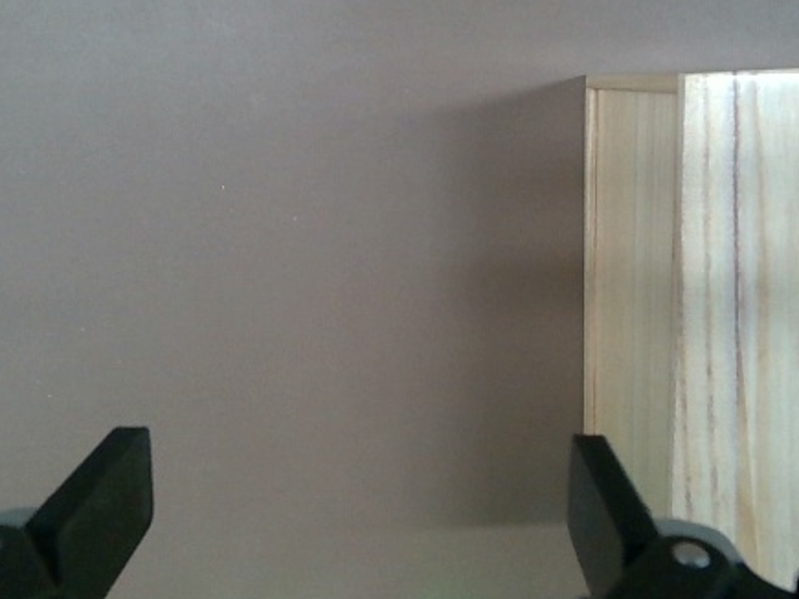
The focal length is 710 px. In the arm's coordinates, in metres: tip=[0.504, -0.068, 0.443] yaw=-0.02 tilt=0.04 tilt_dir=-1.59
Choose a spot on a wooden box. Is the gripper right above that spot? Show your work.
Wooden box: pixel (787, 263)
Spot straight below the gripper: (394, 210)
Gap right in the picture ≈ 0.226 m
Gap up in the picture ≈ -0.007 m
Picture right, in the arm's axes = (cos(yaw), sin(yaw)) = (cos(-0.02), sin(-0.02)) = (1.000, -0.020)
Picture up, in the arm's axes = (-sin(yaw), cos(yaw)) = (0.020, 1.000)
Move = gap right × picture right + gap up × picture up = 0.226 × (1.000, -0.020) + (-0.007) × (0.020, 1.000) = (0.226, -0.012) m
Goal = tip + move = (0.504, -0.068) + (0.226, -0.012) = (0.730, -0.080) m
Distance to move = √(0.226² + (-0.012)²) = 0.226 m
Lined up (within 0.02 m)? 0.226 ≥ 0.02, so no
